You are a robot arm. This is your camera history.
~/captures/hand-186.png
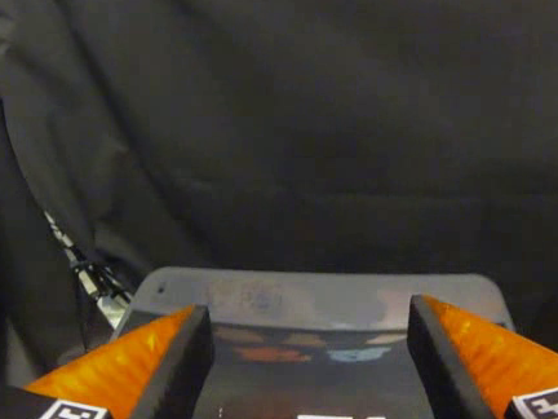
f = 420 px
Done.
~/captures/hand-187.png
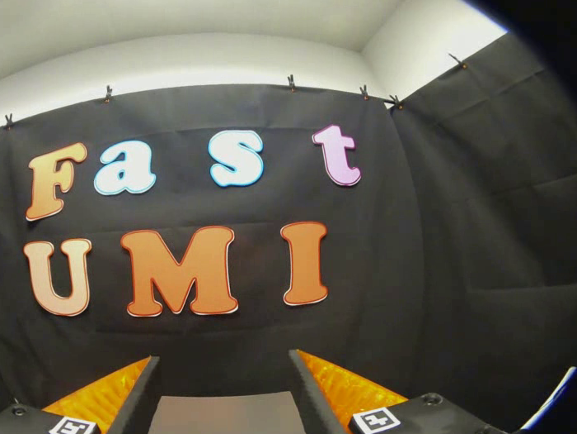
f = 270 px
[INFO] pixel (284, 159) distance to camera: 102.4 cm
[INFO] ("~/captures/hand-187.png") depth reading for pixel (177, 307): 78.8 cm
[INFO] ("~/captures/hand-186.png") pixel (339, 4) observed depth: 47.9 cm
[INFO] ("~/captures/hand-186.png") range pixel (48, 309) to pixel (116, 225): 31.3 cm
